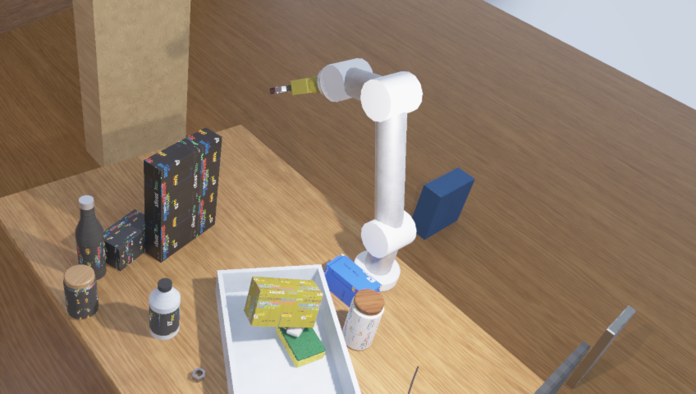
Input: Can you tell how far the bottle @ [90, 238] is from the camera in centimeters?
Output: 133 cm.
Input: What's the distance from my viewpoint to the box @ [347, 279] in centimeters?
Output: 148 cm.
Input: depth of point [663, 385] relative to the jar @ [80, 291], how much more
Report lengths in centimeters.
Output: 107 cm.
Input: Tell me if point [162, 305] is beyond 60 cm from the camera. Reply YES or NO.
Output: YES.
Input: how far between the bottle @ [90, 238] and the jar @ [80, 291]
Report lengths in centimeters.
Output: 13 cm.
